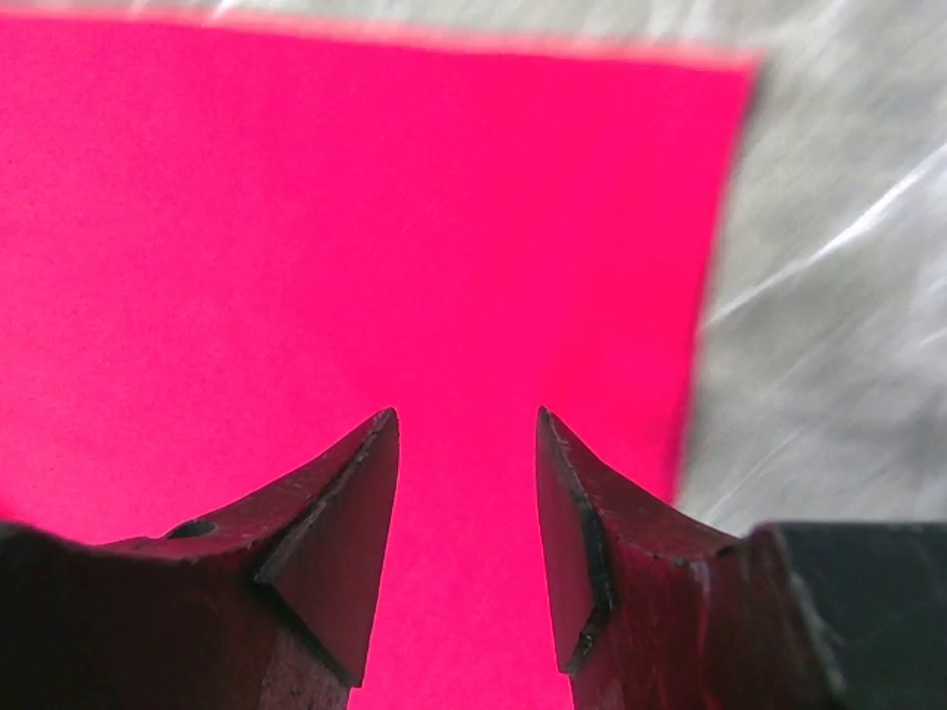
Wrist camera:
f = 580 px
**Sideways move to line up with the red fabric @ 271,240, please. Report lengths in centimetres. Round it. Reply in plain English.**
The lateral move that lines the hand up with the red fabric @ 271,240 is 8 cm left.

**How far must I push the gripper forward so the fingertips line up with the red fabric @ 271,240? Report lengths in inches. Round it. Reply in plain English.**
The remaining forward travel before the fingers are even with the red fabric @ 271,240 is 4 in.

